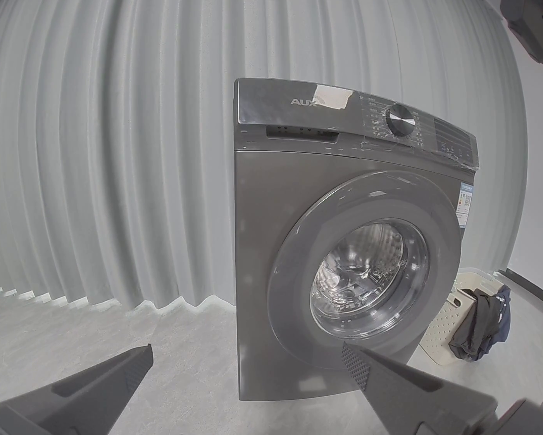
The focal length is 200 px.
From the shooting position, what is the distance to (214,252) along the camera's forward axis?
89.7cm

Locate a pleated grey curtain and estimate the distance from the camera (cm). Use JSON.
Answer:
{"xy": [66, 167], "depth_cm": 64.6}

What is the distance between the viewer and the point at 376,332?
1.420ft

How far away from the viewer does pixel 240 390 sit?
0.455m

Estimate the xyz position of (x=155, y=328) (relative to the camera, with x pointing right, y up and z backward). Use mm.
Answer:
(-537, -511, -752)

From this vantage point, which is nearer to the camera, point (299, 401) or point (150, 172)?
point (299, 401)

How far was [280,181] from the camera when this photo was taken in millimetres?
340

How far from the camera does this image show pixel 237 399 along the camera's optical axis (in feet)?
1.608

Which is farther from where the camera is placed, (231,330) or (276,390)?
(231,330)

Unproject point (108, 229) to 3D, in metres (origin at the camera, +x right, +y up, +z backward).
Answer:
(-0.731, -0.032, -0.735)

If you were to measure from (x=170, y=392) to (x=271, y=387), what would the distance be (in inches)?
13.84

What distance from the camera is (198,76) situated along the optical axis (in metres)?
0.732

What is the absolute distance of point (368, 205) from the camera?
34.3cm

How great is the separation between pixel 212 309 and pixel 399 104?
1077 mm

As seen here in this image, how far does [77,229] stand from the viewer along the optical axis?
2.361ft

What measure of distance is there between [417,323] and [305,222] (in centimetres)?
42.5

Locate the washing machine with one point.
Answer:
(344, 237)

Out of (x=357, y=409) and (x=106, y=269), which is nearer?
(x=357, y=409)

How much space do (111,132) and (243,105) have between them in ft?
2.539
